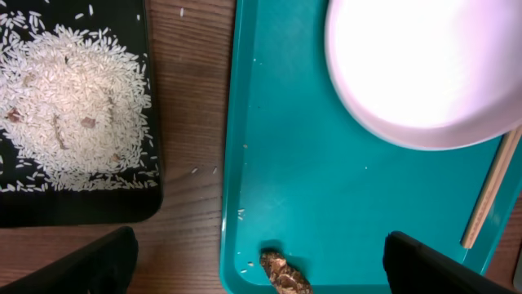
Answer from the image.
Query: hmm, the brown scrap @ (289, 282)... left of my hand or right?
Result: Right
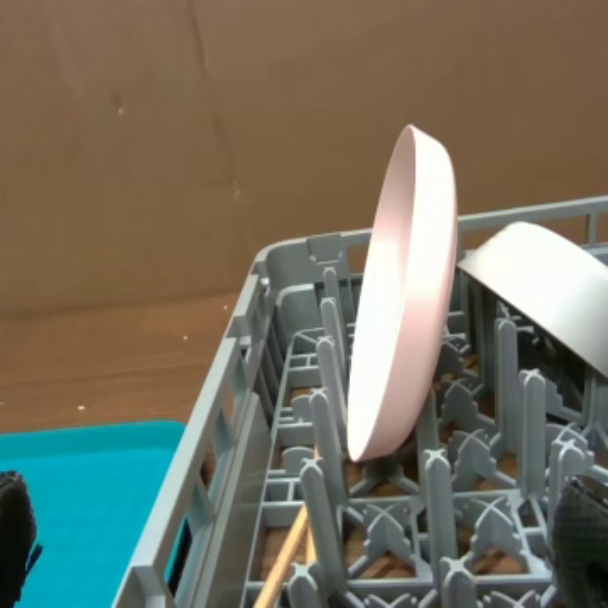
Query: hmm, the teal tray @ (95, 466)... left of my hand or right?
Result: Left
